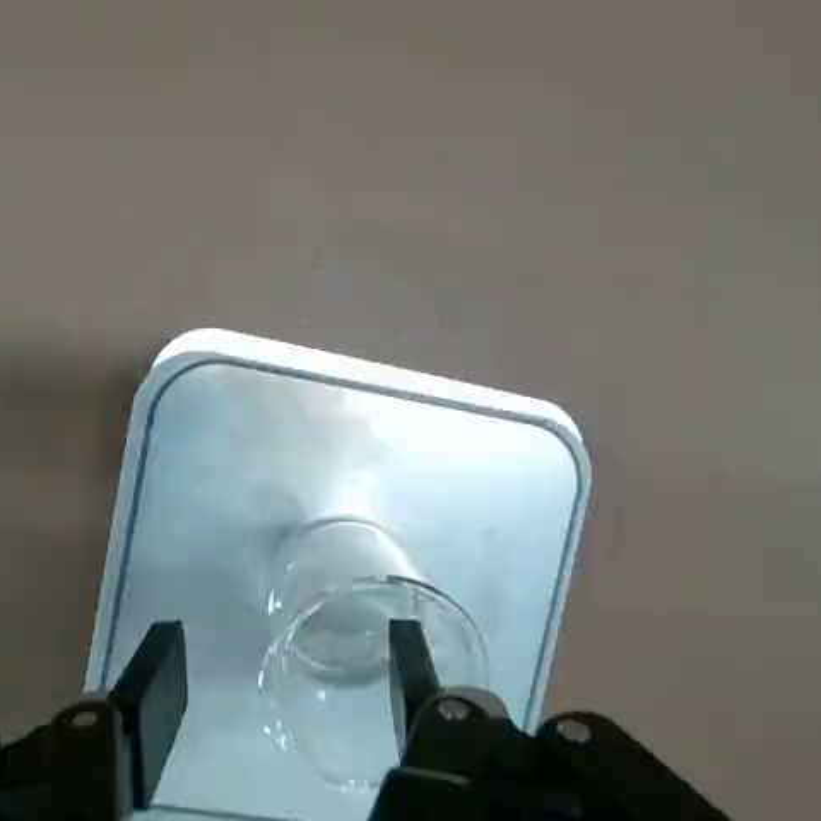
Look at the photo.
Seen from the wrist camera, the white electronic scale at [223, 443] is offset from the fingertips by 0.9 inches to the left.
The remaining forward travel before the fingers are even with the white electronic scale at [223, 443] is 1.8 inches.
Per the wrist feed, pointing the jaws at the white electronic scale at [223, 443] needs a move up.
